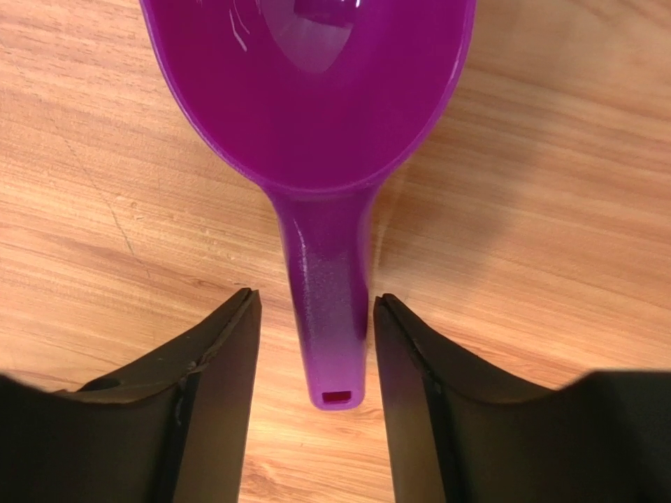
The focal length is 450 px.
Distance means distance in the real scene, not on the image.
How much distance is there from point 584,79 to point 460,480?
0.107 metres

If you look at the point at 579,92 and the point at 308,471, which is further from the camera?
the point at 308,471

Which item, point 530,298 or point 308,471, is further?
point 308,471

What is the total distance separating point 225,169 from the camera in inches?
5.70

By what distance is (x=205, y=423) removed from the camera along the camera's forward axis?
8.2 cm

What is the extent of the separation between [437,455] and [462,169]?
9.2 centimetres

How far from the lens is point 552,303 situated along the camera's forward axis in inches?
6.52

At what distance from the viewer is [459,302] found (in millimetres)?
169

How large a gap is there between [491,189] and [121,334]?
16.4cm

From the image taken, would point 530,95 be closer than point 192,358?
No

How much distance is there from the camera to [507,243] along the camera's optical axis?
0.152 meters

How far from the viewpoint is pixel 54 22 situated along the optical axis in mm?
122

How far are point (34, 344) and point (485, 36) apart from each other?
0.225 meters

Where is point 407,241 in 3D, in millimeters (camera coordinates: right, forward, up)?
(24, 155, 3)

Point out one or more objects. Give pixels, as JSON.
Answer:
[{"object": "purple scoop", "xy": [307, 94]}]

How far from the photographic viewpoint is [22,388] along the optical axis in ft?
0.122

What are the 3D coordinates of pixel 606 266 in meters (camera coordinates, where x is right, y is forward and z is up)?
(0.091, 0.155, -0.005)

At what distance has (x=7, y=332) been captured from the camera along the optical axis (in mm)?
202
